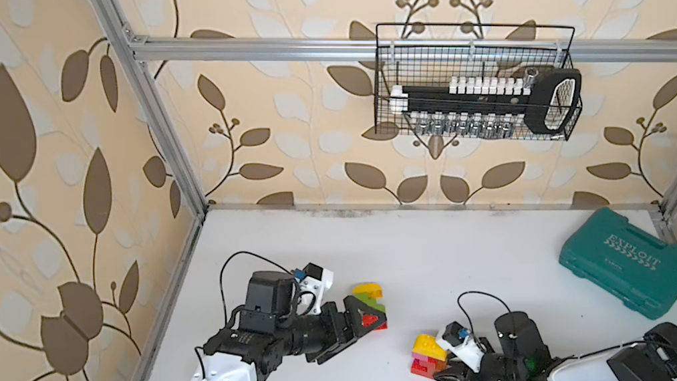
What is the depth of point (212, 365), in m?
0.57
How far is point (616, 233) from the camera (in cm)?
110.5
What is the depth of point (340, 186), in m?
1.21
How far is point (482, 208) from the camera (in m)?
1.24
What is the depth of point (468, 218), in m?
1.23
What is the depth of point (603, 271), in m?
1.04
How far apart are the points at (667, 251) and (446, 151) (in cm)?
53.8
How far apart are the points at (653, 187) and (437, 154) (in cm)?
54.9
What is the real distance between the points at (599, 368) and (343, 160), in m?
0.76
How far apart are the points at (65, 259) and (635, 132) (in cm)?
113.7
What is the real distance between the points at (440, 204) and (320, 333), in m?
0.62
